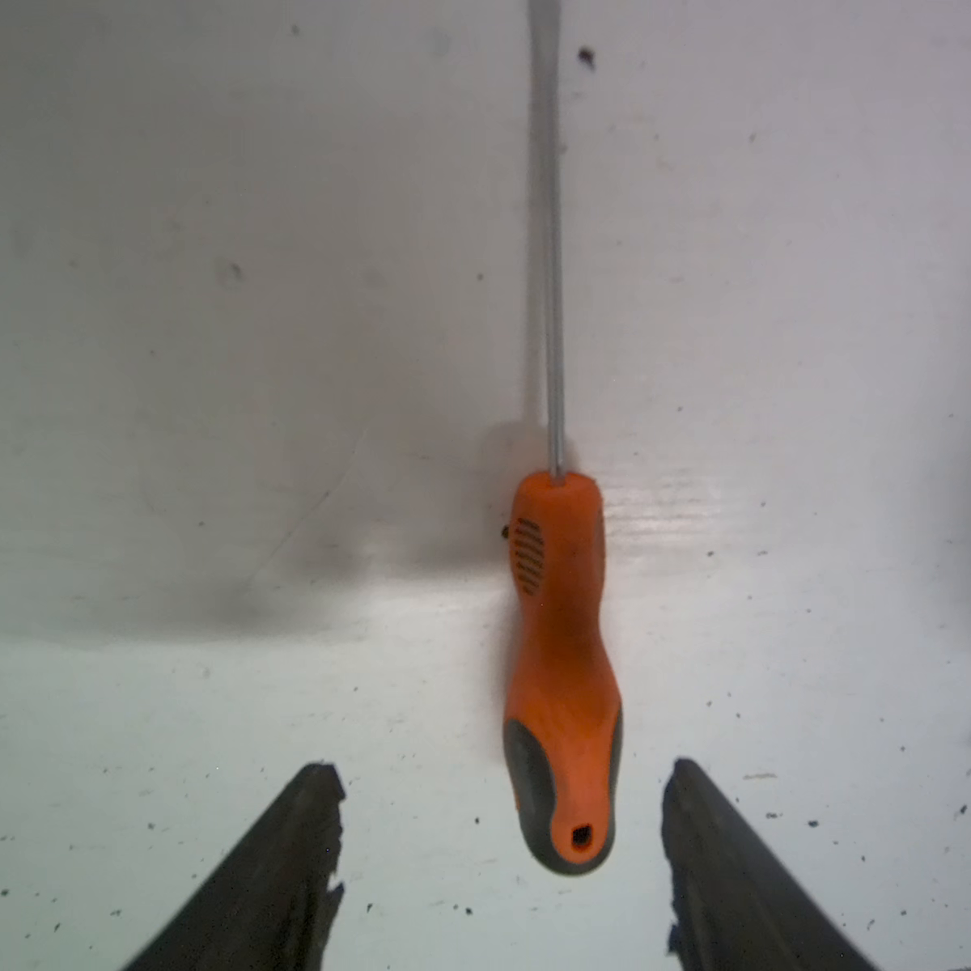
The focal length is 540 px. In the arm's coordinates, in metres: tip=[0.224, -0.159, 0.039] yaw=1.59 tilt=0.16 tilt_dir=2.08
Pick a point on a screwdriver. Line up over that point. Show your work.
Screwdriver: at (564, 696)
Going straight down, the gripper lands at: (485, 658)
Gap right in the image ≈ 0.013 m
Gap up in the image ≈ 0.006 m (as if seen from straight overhead; perspective puts the point's pixel below the landing spot)
Image right, in the arm's axes = (cos(yaw), sin(yaw)) = (cos(1.59), sin(1.59)) = (-0.019, 1.000)
Image up, in the arm's axes = (-sin(yaw), cos(yaw)) = (-1.000, -0.019)
Move = gap right × image right + gap up × image up = 0.013 × (-0.019, 1.000) + 0.006 × (-1.000, -0.019) = (-0.006, 0.013) m
New position = tip + move = (0.224, -0.159) + (-0.006, 0.013) = (0.218, -0.146) m
Length of the move = √((-0.006)² + 0.013²) = 0.014 m
Already lined up (within 0.02 m)? 0.014 < 0.02, so yes
